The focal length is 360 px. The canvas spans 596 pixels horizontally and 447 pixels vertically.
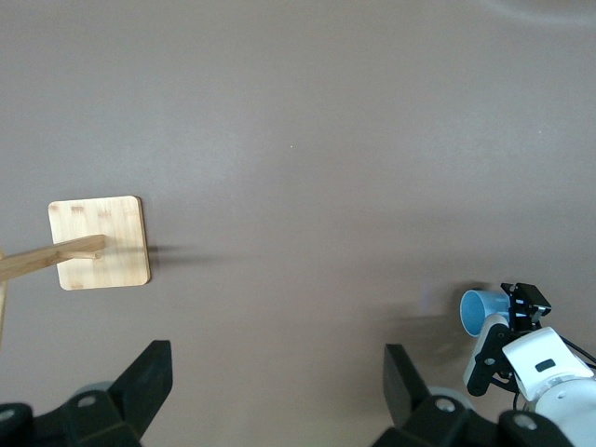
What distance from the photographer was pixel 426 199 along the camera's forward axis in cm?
63.4

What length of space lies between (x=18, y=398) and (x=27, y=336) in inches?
4.81

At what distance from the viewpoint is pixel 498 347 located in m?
0.456

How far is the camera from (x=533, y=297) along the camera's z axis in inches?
18.34

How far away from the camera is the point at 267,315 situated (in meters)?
0.657

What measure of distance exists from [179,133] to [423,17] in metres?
0.456

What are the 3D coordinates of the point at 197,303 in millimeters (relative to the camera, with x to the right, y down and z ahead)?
(-187, 137, 653)

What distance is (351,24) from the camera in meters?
0.599

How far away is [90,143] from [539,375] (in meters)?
0.733

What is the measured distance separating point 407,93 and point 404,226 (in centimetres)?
22.8

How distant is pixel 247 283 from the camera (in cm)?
64.9

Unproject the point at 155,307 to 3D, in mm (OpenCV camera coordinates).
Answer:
(-264, 146, 654)

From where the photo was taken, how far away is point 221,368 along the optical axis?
66.8 centimetres

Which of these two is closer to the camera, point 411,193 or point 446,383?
point 411,193

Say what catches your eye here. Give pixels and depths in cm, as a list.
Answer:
- table [278, 372]: 66.9 cm

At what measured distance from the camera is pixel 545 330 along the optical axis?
16.36 inches

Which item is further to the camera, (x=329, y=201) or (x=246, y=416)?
(x=246, y=416)
